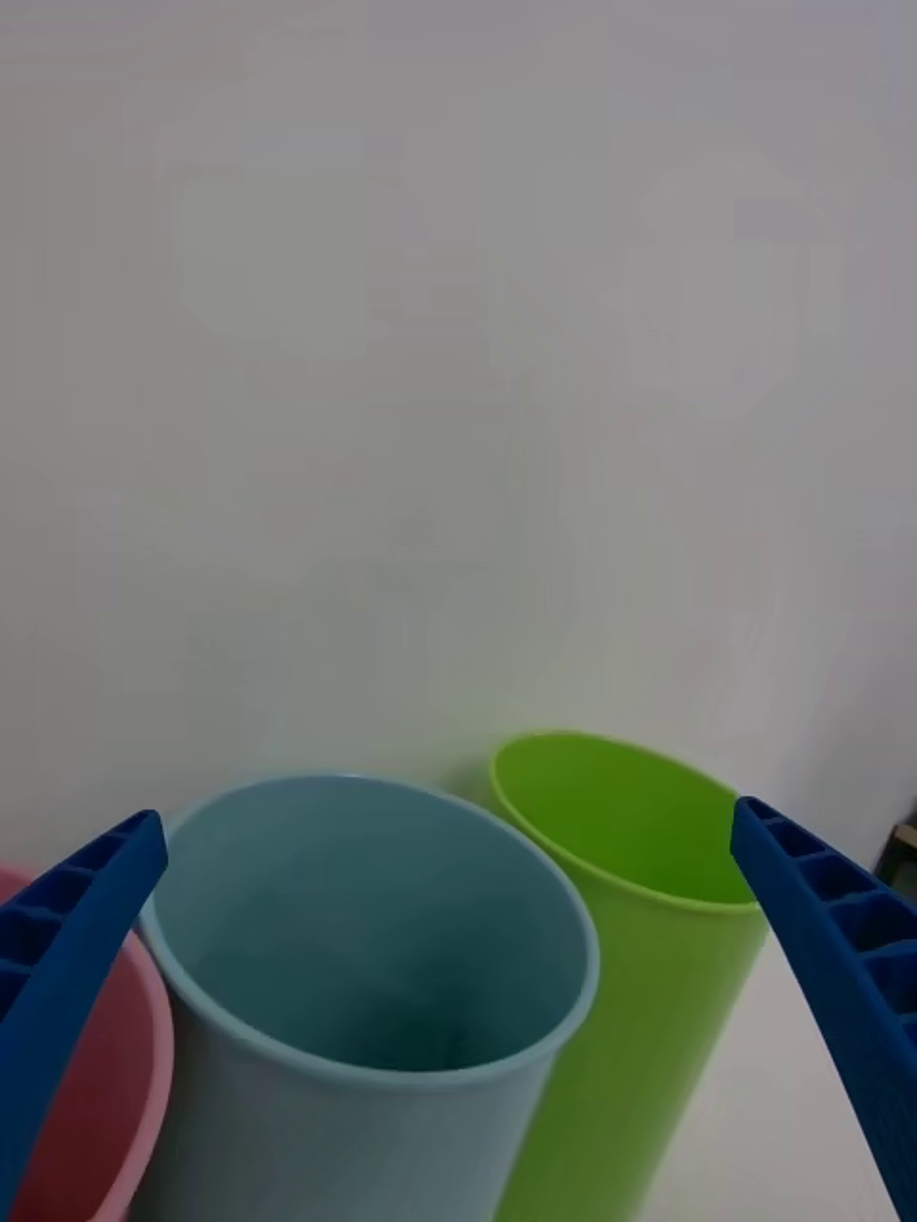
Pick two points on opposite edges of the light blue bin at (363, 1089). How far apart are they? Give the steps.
Actual size ≈ 12.9 cm
Opposite edges: (175, 998), (589, 1006)
Size in pixels = √((589 − 175)² + (1006 − 998)²) = 414 px
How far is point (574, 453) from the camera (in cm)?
40.3
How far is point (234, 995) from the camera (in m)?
0.321
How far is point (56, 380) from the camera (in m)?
0.234
